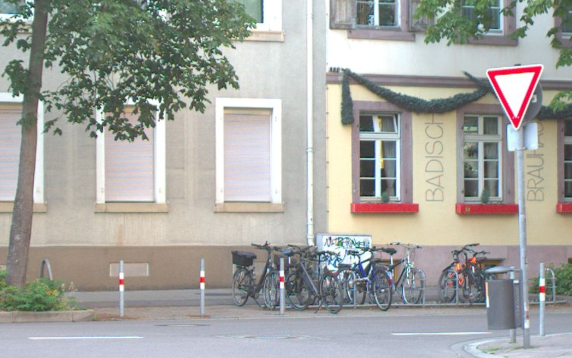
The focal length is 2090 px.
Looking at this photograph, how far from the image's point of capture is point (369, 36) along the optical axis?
43.3 metres

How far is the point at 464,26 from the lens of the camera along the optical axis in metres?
40.1

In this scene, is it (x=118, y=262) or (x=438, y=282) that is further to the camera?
(x=118, y=262)

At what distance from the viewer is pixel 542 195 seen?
44.8 meters

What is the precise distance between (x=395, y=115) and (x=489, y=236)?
3267 mm

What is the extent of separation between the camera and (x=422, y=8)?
44.0 metres

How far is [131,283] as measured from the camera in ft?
134

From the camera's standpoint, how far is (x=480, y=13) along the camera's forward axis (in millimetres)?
40166

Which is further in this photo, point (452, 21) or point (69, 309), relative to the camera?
point (452, 21)

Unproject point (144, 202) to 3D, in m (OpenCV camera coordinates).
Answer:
(-2.79, 0.46, 41.18)

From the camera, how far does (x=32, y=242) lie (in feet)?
112

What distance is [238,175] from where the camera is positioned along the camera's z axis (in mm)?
42016

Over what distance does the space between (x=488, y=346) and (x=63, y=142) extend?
52.0ft

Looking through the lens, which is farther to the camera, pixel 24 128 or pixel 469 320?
pixel 24 128

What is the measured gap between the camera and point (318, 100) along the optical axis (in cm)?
4275

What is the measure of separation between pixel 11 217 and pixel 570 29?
42.9 feet

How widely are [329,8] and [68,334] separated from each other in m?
16.8

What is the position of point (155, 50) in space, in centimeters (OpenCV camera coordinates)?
(-225, -220, 3613)

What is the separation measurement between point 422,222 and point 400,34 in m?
3.91

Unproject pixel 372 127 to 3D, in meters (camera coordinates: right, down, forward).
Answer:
(1.78, -1.06, 43.23)

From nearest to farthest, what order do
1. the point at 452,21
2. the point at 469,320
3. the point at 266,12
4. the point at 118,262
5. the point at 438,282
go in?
the point at 469,320
the point at 266,12
the point at 438,282
the point at 118,262
the point at 452,21

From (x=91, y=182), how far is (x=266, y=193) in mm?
3768

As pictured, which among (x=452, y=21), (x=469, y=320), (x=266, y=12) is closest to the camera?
(x=469, y=320)
